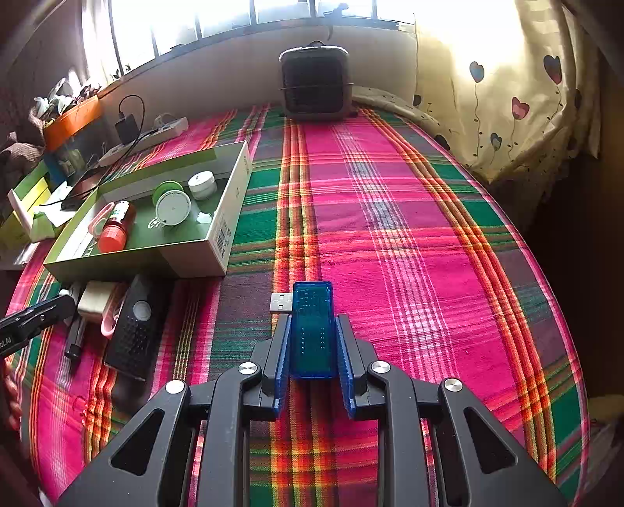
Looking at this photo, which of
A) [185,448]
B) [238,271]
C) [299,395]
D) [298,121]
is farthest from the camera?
[298,121]

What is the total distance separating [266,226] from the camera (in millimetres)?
187

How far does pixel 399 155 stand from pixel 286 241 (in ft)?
0.624

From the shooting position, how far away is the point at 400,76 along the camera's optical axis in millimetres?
416

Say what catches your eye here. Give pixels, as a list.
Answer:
- barred window (249, 15)

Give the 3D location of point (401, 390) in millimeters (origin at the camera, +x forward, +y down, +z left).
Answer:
(64, 41, -29)

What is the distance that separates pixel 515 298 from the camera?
0.411 feet

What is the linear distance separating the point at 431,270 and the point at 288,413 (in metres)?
0.125

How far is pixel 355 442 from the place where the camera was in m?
0.089

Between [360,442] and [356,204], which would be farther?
[356,204]

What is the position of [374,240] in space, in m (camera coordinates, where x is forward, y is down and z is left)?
(0.169, -0.015, -0.046)

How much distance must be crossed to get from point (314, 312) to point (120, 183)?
0.312m

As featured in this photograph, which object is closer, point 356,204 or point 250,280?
point 250,280

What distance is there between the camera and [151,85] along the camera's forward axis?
1.338 ft

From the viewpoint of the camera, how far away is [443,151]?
0.268m

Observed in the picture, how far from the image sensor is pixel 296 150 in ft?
0.899

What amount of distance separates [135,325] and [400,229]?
197 millimetres

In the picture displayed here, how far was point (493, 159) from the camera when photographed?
0.328 meters
